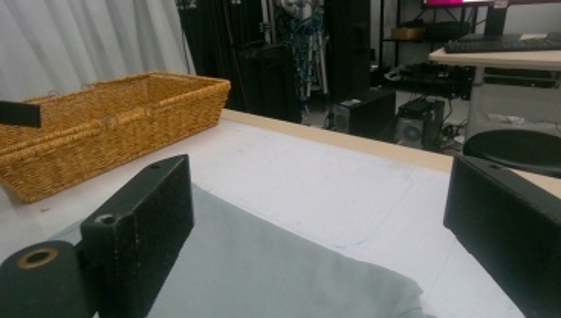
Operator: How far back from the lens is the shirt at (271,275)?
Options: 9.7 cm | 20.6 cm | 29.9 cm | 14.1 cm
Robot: 29.9 cm
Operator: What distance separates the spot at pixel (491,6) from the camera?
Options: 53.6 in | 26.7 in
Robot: 53.6 in
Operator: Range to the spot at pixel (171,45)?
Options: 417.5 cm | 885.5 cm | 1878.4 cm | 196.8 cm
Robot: 196.8 cm
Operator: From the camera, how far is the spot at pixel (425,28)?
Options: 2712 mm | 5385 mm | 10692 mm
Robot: 2712 mm
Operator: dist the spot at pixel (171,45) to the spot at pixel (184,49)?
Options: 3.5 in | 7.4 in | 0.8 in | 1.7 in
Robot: 3.5 in
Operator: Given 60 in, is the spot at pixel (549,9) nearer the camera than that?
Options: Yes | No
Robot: No
